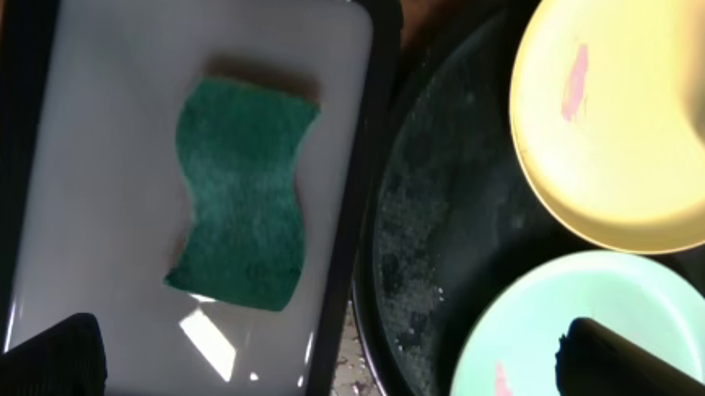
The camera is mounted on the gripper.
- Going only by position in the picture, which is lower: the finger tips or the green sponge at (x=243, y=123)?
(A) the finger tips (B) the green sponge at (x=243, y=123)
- A
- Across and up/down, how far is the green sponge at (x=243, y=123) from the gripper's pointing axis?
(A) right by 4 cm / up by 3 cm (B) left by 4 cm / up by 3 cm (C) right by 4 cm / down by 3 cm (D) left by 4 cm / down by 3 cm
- D
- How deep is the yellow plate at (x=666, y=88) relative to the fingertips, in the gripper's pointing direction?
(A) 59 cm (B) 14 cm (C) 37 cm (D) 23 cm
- D
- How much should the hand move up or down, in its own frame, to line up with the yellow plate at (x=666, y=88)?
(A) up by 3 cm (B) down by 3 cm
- B
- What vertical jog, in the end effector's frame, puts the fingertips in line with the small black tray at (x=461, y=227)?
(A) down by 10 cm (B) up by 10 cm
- A
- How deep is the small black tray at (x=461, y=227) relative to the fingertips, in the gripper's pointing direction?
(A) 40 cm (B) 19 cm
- B
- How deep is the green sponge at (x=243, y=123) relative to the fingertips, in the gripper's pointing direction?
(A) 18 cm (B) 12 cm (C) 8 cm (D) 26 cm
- A
